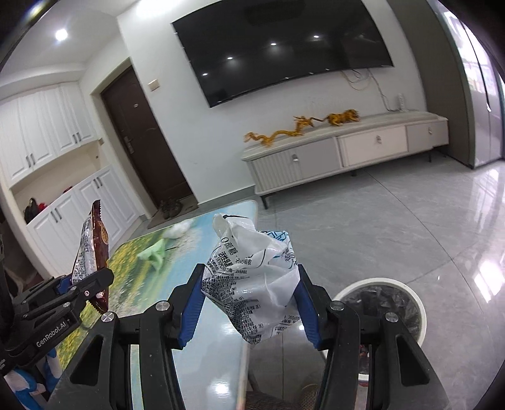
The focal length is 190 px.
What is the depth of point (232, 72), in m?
1.068
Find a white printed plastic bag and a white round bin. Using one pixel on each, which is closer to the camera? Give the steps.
White printed plastic bag: pixel (251, 276), depth ≈ 9.5 cm
White round bin: pixel (374, 281), depth ≈ 37.1 cm
Compare the depths: 9.5 < 37.1
Answer: white printed plastic bag
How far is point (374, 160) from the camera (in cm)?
112.1
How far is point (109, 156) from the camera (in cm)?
192.8
